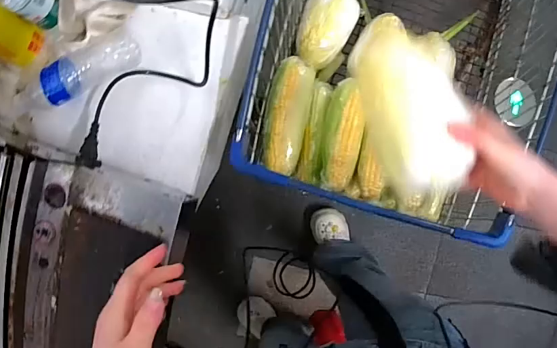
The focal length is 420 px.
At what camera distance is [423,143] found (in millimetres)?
337

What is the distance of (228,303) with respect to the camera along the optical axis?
1371 mm

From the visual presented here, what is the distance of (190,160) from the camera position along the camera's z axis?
0.575 meters

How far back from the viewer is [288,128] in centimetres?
64.9

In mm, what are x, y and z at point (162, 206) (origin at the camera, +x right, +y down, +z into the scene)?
(-141, 40, 491)

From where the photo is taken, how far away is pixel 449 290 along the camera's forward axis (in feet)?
4.180

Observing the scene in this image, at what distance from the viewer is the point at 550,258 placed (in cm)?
32.7

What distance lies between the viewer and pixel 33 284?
0.461m

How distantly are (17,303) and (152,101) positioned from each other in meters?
0.337

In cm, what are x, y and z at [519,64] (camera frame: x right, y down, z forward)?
(43.0, -19.7, 64.2)

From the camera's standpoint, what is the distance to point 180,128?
574mm

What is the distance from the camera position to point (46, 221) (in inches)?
18.31

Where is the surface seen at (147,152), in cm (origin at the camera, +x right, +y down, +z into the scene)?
(-19.0, -2.8, 58.2)
